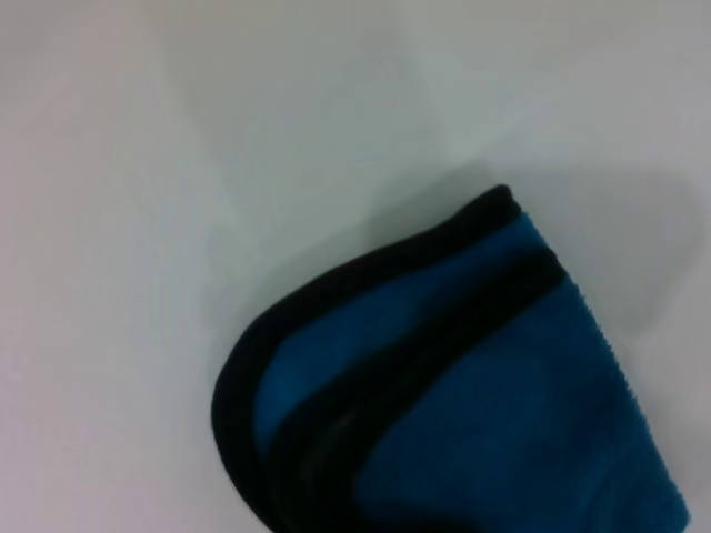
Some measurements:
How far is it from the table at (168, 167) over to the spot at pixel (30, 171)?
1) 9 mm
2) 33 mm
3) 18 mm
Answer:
2) 33 mm
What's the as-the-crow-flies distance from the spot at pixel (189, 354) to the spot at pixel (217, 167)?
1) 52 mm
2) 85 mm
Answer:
1) 52 mm
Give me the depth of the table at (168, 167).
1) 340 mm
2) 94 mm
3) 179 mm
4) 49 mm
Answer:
3) 179 mm
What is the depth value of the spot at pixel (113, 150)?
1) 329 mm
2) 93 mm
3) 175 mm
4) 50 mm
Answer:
3) 175 mm
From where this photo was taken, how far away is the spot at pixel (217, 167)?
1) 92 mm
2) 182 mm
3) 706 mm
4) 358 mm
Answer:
2) 182 mm
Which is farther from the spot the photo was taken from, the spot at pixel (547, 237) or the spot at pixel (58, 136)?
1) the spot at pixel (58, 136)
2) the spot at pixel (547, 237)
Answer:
2) the spot at pixel (547, 237)
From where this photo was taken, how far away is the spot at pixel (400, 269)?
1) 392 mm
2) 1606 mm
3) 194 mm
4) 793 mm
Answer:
3) 194 mm
